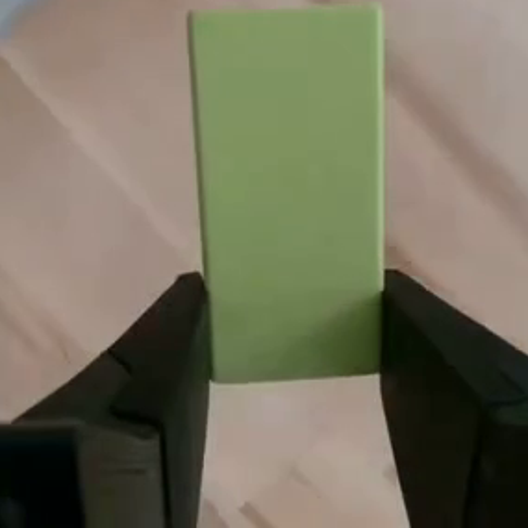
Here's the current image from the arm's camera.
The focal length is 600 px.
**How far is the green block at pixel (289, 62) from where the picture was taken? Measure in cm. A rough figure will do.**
9 centimetres.

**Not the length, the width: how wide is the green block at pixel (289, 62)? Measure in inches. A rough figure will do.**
The green block at pixel (289, 62): about 1 inch.

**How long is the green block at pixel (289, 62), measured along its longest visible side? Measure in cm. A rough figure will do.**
Somewhere around 6 centimetres.

